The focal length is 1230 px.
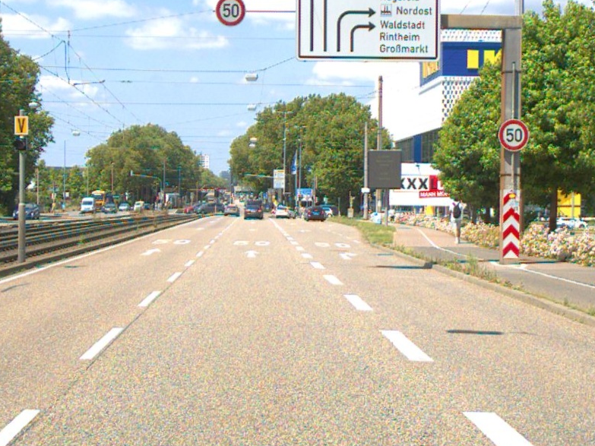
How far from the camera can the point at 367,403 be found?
981 cm

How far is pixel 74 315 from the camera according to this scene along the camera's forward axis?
55.5ft

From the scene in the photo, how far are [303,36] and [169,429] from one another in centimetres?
2188

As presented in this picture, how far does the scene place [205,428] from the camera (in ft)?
28.4

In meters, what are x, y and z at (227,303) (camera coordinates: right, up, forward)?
(-1.10, -1.20, 19.27)

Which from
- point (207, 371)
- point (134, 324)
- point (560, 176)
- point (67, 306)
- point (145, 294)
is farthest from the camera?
point (560, 176)

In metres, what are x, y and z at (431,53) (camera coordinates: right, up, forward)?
(3.25, 3.93, 29.82)

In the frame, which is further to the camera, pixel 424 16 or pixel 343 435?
pixel 424 16

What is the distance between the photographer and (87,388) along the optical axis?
409 inches

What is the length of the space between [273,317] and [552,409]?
751cm

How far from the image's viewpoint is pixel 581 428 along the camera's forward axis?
888 centimetres

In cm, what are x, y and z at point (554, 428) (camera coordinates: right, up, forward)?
(186, -141, 893)

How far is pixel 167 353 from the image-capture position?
1279 cm

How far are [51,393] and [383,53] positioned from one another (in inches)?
820

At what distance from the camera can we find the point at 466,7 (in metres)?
29.7

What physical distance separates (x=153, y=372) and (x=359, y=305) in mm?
8109

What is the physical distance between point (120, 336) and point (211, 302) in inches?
204

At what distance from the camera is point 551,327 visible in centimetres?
1654

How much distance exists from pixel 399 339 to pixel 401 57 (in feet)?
53.1

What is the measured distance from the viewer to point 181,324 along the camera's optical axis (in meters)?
16.0

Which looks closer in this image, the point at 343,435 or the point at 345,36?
the point at 343,435

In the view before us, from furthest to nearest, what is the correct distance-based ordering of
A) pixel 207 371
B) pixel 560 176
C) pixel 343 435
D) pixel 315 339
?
1. pixel 560 176
2. pixel 315 339
3. pixel 207 371
4. pixel 343 435

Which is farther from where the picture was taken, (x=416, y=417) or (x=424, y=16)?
(x=424, y=16)
